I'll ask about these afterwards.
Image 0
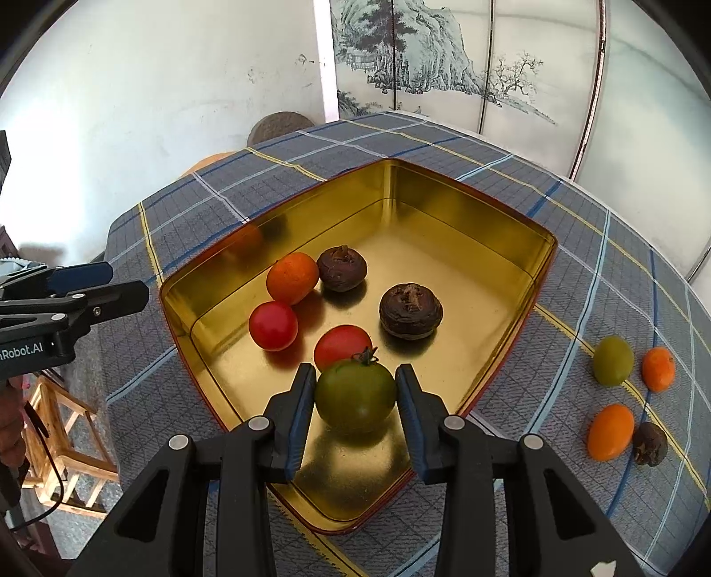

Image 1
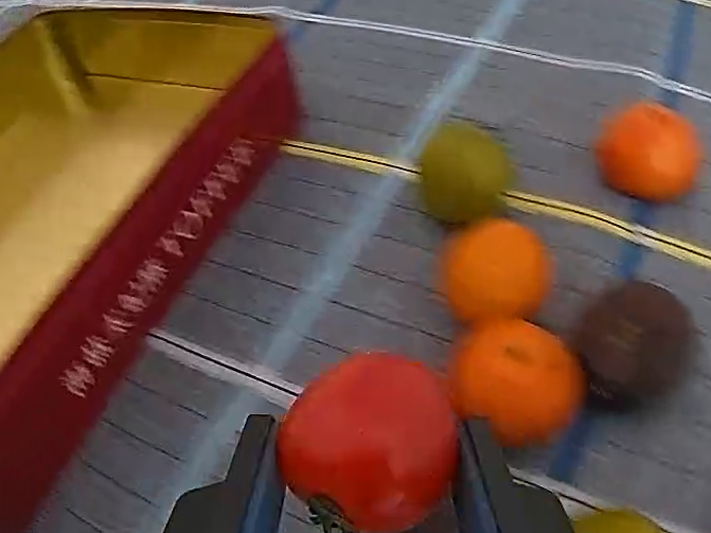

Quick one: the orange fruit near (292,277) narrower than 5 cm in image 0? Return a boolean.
True
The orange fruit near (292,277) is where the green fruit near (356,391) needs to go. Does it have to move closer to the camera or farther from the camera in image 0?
Farther
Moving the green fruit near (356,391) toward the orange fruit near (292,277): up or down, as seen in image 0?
Up
